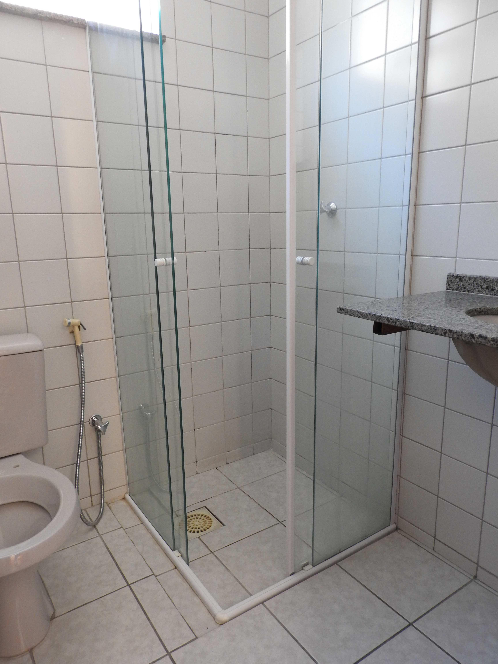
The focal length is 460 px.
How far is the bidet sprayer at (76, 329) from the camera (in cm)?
168.0
